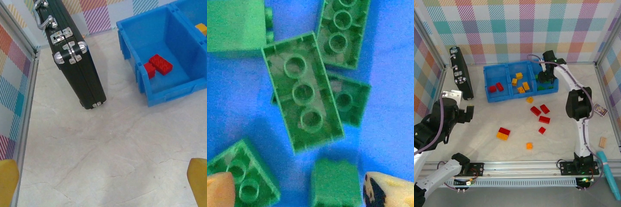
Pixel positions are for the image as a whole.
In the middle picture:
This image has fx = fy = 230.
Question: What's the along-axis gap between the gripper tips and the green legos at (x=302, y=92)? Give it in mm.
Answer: Approximately 55 mm.

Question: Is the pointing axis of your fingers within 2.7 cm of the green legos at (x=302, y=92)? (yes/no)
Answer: Yes.

